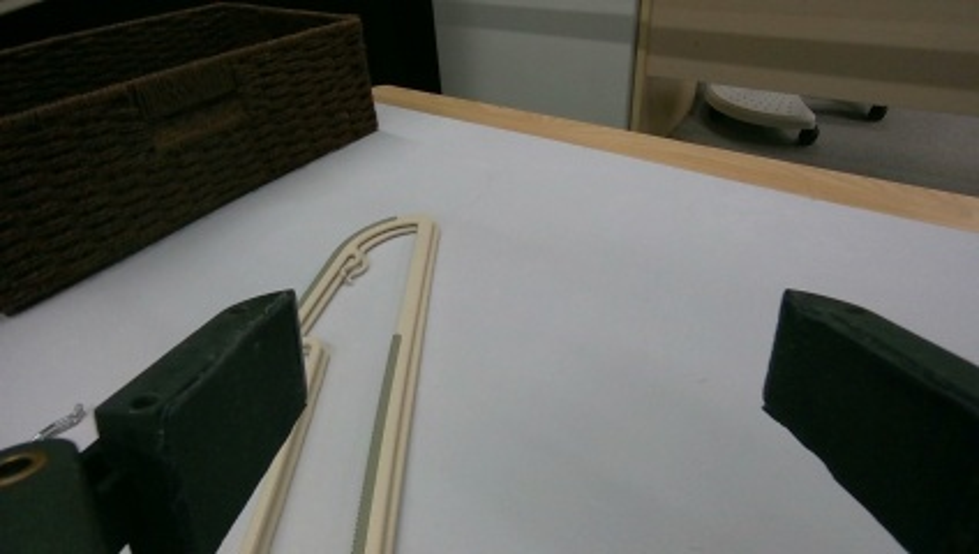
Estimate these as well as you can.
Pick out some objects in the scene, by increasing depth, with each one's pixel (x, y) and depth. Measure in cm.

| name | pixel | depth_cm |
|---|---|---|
| beige plastic hanger | [379, 504] | 22.5 |
| brown wicker basket | [116, 139] | 37.3 |
| office chair | [753, 107] | 167.2 |

